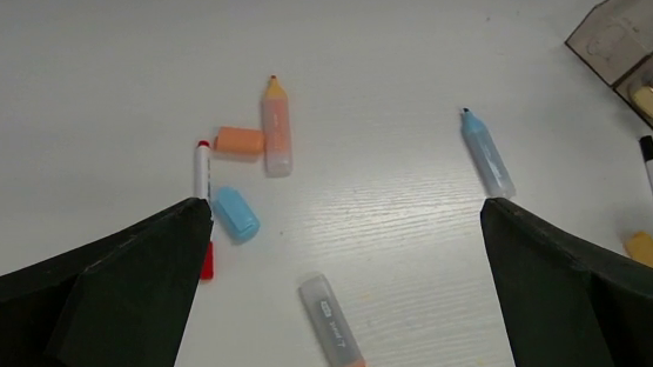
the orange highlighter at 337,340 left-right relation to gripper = Left.
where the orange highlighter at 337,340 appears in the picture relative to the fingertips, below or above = Below.
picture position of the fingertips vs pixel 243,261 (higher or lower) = Higher.
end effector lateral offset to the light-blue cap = 101 mm left.
